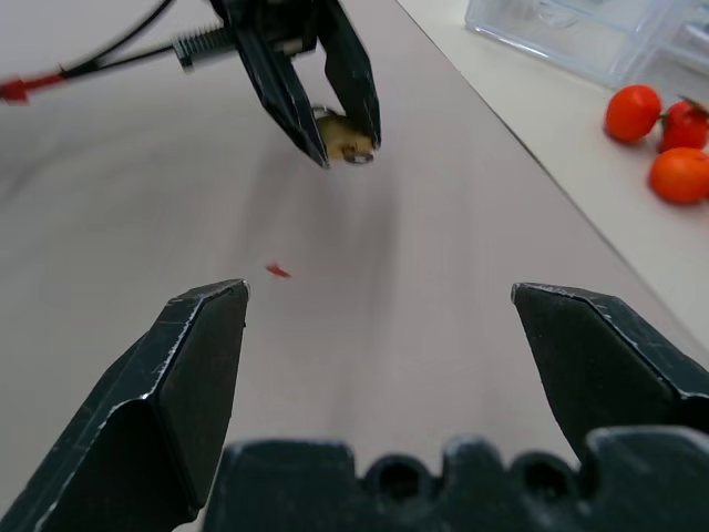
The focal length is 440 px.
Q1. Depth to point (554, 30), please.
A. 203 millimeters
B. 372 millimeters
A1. B.

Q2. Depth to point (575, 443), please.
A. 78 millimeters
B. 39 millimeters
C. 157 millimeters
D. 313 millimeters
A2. A.

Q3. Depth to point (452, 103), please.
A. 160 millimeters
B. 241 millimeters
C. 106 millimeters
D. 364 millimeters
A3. D.

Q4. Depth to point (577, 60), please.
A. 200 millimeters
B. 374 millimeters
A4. B.

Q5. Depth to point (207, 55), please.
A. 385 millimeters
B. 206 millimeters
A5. B.

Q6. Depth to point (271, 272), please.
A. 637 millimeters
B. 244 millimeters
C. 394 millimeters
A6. B.

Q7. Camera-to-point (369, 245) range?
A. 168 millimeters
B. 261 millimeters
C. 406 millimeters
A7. B.

